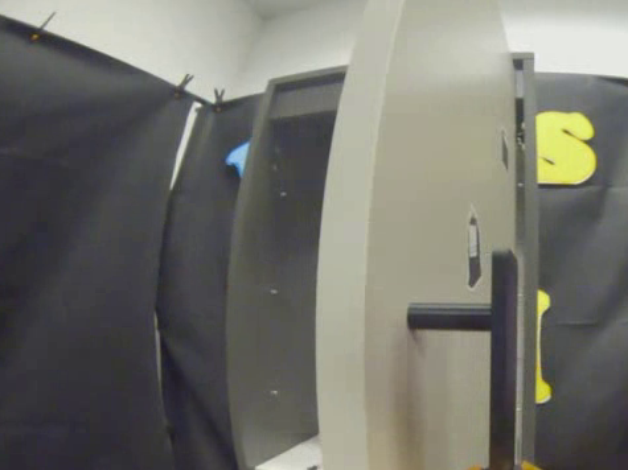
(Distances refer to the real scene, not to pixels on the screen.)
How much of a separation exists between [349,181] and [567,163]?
1.03 metres

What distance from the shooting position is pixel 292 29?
1774 millimetres

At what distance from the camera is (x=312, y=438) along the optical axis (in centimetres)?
63.8

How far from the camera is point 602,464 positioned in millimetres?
636

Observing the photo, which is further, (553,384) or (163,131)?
(163,131)

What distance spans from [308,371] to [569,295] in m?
0.61

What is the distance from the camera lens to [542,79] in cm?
103.7

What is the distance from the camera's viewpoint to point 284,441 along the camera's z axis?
579 millimetres

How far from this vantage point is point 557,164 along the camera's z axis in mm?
932

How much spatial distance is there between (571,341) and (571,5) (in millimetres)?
1347

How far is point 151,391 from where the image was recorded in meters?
0.99

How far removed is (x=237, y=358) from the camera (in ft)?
1.74

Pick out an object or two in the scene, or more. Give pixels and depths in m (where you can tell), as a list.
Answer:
- pale grey cabinet door (406, 256)
- dark bar handle (501, 375): 0.095 m

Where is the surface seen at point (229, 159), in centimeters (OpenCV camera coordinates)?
(-26.1, -25.0, 121.5)

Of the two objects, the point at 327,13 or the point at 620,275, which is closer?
the point at 620,275

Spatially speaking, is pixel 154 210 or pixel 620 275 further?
pixel 154 210

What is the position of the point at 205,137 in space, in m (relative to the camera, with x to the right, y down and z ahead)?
(-0.364, -0.343, 1.283)

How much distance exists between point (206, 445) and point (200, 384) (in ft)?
0.61
